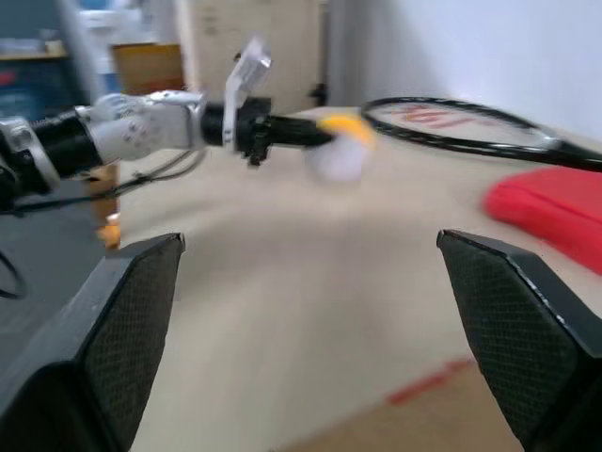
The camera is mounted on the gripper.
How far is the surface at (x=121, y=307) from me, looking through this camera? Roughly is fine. About 7 cm.
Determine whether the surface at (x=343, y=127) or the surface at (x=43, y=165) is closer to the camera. The surface at (x=43, y=165).
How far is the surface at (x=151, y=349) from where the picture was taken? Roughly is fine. About 8 cm.
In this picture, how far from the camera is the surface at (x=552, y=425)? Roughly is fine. About 6 cm.
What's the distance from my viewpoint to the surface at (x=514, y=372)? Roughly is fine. About 7 cm.
